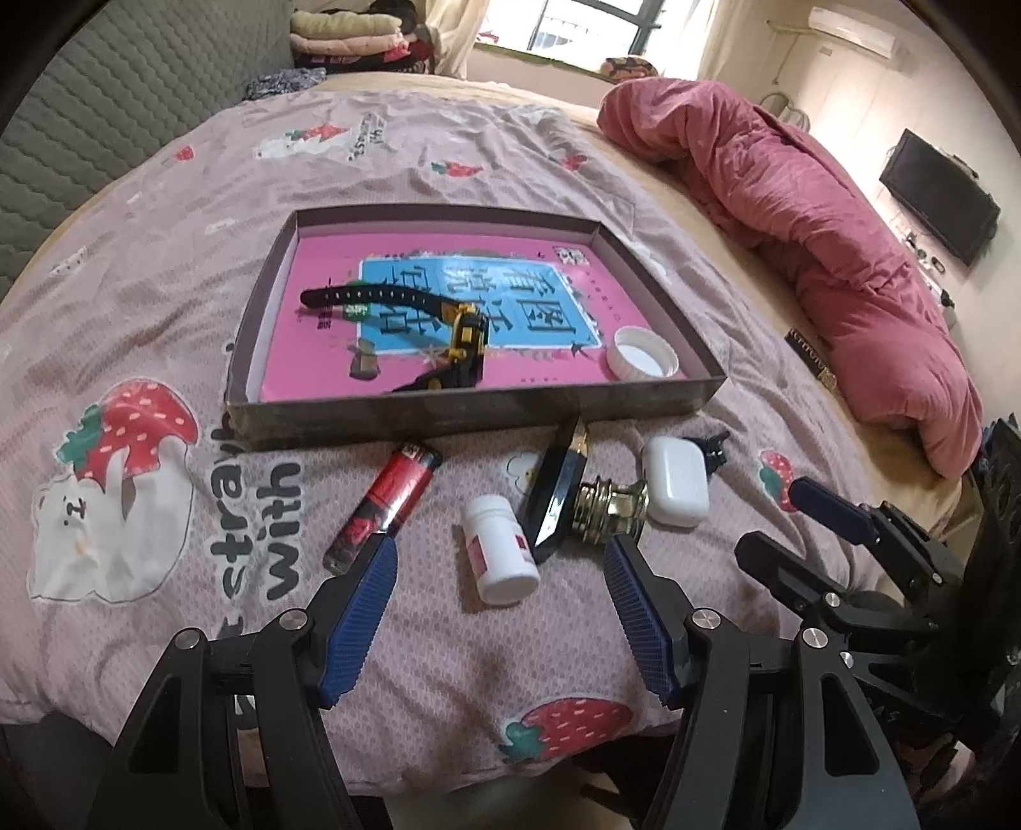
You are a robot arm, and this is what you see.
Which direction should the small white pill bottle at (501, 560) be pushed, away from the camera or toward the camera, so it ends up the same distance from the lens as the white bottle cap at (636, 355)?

away from the camera

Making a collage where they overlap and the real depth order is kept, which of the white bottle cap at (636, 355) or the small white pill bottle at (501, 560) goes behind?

the white bottle cap

